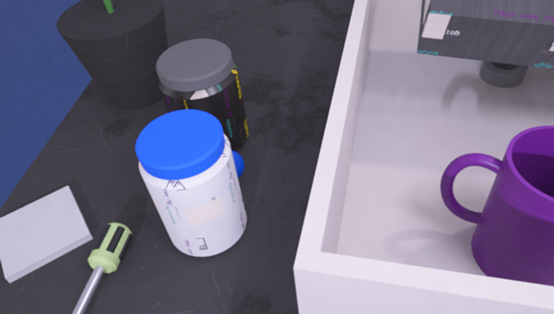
| the jar at pixel (x=193, y=181) z distance from camera | 32.3 centimeters |
| the tile at pixel (x=41, y=233) camera range | 41.9 centimeters |
| 3D distance between pixel (x=487, y=23) and the screwdriver at pixel (x=104, y=259) | 37.8 centimeters |
| point-to-point distance the mug at pixel (x=513, y=209)–the jar at pixel (x=193, y=181) | 22.5 centimeters |
| nearer to lens (the mug at pixel (x=513, y=209) / the screwdriver at pixel (x=104, y=259)) | The mug |
| depth order pixel (x=532, y=0) vs pixel (x=128, y=120) - farther | Pixel (x=128, y=120) |
| distance from camera to pixel (x=519, y=201) | 28.8 centimeters |
| pixel (x=451, y=298)-pixel (x=487, y=23) closer to camera | Pixel (x=451, y=298) |
